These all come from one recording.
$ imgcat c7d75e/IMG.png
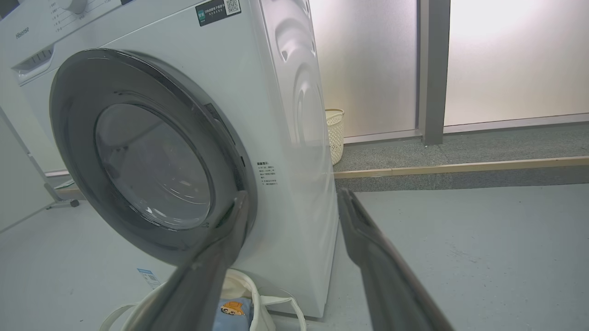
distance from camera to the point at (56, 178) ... 1849 mm
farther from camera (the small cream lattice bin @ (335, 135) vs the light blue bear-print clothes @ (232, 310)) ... the small cream lattice bin
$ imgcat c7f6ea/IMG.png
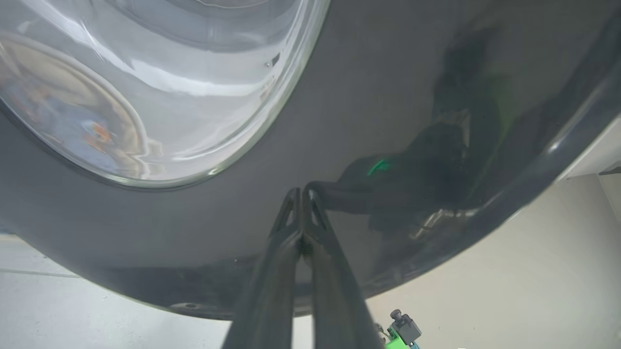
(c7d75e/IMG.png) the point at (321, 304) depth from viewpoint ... 575 mm
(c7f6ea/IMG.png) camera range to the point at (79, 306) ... 453 mm
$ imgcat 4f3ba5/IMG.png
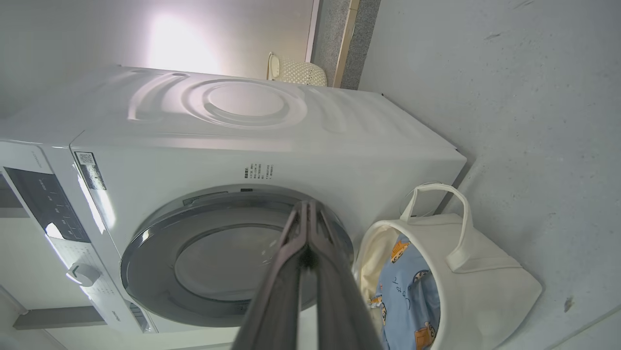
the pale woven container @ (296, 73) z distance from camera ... 988 mm
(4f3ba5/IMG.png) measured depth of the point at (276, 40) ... 1162 mm
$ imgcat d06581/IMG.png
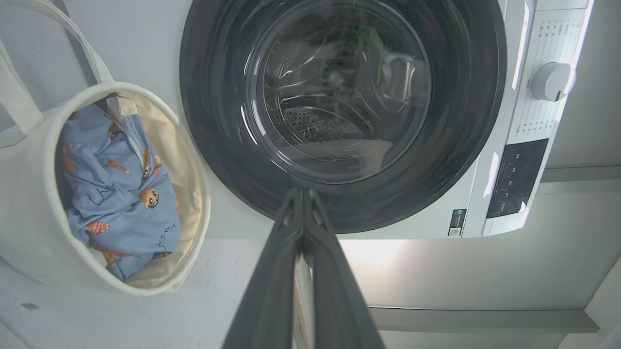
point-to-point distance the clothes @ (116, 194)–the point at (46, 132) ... 87 mm
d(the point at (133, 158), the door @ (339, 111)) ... 328 mm
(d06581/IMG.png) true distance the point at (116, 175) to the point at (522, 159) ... 623 mm
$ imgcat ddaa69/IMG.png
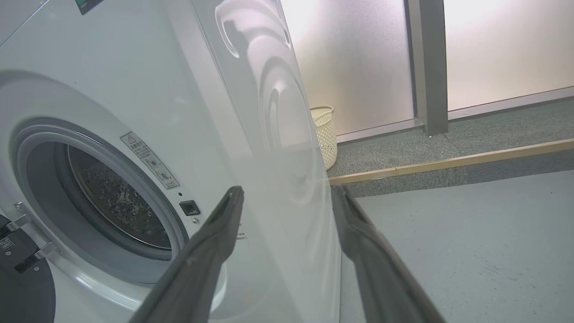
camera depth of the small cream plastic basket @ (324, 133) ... 913 mm
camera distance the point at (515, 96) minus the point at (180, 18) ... 775 mm
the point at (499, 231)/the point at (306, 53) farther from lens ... the point at (306, 53)
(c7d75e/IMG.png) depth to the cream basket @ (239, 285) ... 547 mm
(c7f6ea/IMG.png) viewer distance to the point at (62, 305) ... 432 mm
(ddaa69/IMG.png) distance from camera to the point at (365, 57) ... 1017 mm
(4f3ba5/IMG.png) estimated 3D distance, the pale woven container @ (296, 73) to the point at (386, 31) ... 370 mm
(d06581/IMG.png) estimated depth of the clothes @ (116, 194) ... 262 mm
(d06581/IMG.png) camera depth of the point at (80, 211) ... 239 mm
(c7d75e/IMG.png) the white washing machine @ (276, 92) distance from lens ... 371 mm
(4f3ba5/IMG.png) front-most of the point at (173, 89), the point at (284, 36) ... the point at (173, 89)
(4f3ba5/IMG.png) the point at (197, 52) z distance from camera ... 1111 mm
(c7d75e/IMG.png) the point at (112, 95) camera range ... 426 mm
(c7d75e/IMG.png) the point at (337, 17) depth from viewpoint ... 1089 mm
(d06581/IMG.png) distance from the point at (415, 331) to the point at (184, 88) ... 2263 mm
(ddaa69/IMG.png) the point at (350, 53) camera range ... 1020 mm
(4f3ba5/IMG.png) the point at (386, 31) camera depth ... 833 mm
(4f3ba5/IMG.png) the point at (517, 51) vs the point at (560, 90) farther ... the point at (517, 51)
